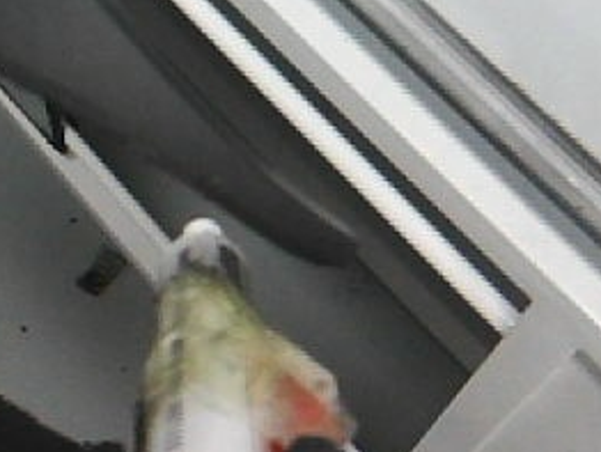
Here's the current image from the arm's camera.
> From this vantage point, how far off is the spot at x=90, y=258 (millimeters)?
1221
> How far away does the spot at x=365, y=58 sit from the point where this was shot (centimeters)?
37.1
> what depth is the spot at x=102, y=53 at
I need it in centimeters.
13.8
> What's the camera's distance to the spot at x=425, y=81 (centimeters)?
35.3
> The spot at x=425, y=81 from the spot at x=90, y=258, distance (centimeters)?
91.3
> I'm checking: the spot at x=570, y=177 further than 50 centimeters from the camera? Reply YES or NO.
NO.
